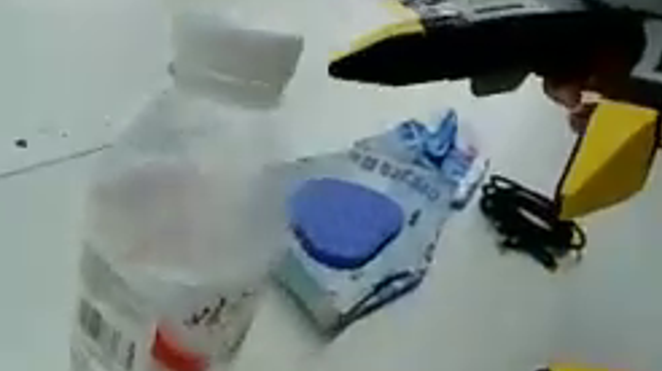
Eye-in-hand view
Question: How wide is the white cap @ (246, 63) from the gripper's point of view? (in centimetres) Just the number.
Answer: 1.6

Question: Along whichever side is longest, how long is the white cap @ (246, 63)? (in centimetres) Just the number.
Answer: 3.1

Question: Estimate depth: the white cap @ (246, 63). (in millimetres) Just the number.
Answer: 138

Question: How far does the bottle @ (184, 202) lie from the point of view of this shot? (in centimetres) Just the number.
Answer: 14.4

